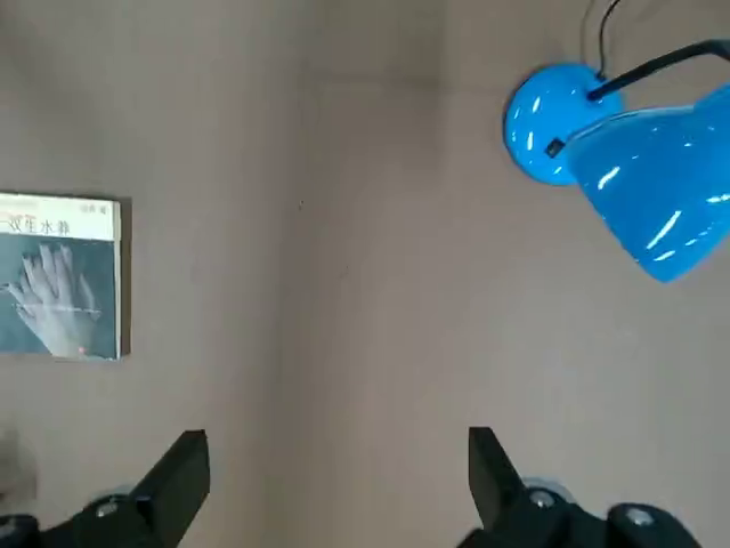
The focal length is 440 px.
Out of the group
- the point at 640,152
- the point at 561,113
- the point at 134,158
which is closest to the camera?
the point at 640,152

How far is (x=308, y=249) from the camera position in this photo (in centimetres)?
56.4

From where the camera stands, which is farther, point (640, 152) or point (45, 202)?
point (45, 202)

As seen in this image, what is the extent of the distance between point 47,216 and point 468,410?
0.60m

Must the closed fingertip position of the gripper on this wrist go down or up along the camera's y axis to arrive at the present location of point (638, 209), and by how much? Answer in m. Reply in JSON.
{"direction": "up", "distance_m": 0.090}

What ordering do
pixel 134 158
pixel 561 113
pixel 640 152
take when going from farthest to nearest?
pixel 134 158 → pixel 561 113 → pixel 640 152

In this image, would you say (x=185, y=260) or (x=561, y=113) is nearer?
(x=561, y=113)

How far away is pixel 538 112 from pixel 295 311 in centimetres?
38.2

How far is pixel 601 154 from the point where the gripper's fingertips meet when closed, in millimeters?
212

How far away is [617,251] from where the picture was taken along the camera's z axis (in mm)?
547

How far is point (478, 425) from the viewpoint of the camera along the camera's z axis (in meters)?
0.58

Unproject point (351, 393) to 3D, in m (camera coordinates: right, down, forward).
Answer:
(-0.019, 0.156, 0.587)

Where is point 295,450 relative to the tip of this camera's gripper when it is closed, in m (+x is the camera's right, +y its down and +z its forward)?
(-0.088, 0.183, 0.445)

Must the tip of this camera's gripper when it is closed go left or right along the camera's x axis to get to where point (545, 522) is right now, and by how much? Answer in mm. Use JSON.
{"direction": "right", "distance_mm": 45}

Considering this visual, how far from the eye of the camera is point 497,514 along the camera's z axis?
105 mm

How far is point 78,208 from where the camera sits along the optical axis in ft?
1.83

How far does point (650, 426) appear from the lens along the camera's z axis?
574 mm

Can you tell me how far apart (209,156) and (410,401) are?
407 mm

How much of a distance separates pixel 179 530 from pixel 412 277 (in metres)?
0.46

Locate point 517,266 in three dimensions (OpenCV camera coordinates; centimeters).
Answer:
(19.0, -1.2, 55.5)

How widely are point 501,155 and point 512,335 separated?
0.741 ft

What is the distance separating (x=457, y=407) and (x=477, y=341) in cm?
9.2

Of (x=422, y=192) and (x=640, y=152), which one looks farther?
(x=422, y=192)

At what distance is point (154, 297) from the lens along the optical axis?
58.2 cm

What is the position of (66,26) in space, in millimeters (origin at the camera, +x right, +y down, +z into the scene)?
(-369, -307, 541)

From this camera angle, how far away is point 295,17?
528 millimetres

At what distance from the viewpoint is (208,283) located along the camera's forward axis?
1.889ft
